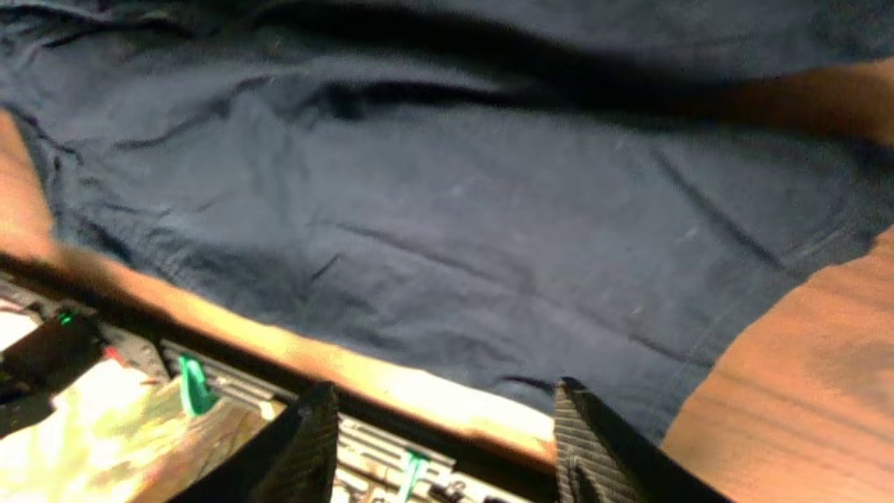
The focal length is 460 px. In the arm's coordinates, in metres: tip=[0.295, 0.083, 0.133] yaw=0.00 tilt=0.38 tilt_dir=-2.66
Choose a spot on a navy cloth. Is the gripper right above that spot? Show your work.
Navy cloth: at (393, 169)
Spot straight below the gripper: (549, 158)
Gap right in the image ≈ -0.080 m
Gap up in the image ≈ -0.019 m
Image right, in the arm's axes = (cos(yaw), sin(yaw)) = (cos(0.00), sin(0.00)) = (1.000, 0.000)
Image up, in the arm's axes = (-sin(yaw), cos(yaw)) = (0.000, 1.000)
Move = gap right × image right + gap up × image up = -0.080 × (1.000, 0.000) + (-0.019) × (0.000, 1.000) = (-0.080, -0.019) m
New position = tip + move = (0.295, 0.083) + (-0.080, -0.019) = (0.215, 0.064) m
Length of the move = √((-0.080)² + (-0.019)²) = 0.082 m
Lined up (within 0.02 m)? 0.082 ≥ 0.02, so no
